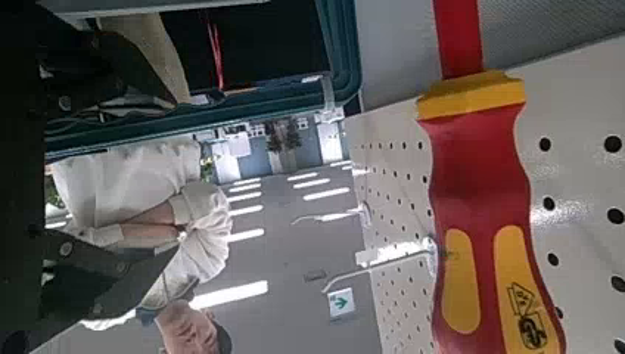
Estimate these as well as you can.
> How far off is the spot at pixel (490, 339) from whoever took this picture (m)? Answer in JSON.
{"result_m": 0.074}
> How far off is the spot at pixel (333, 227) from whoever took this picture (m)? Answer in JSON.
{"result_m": 3.465}
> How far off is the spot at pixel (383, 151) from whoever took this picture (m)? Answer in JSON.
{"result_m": 0.343}
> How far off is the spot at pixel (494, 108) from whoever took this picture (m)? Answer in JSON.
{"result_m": 0.068}
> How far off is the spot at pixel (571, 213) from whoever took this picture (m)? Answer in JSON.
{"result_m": 0.144}
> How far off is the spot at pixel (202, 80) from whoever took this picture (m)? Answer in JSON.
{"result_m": 1.358}
